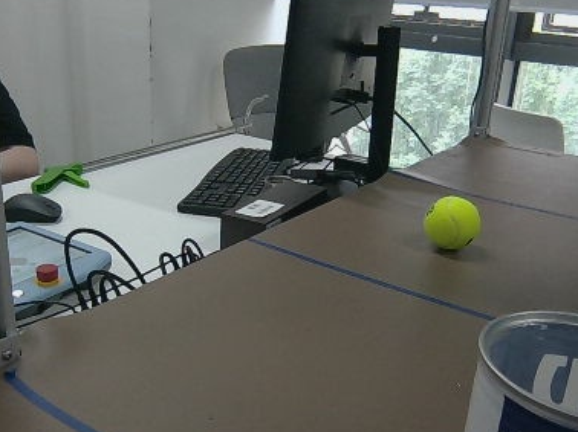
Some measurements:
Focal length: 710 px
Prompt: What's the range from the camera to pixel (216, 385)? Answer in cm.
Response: 59.8 cm.

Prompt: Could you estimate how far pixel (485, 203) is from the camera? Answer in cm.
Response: 111.5 cm.

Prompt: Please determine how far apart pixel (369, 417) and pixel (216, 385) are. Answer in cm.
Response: 13.1 cm.

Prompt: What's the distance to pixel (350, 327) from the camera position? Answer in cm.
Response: 71.2 cm.

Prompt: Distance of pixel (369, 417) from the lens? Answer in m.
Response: 0.571 m.

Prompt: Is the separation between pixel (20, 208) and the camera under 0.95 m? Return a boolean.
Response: False

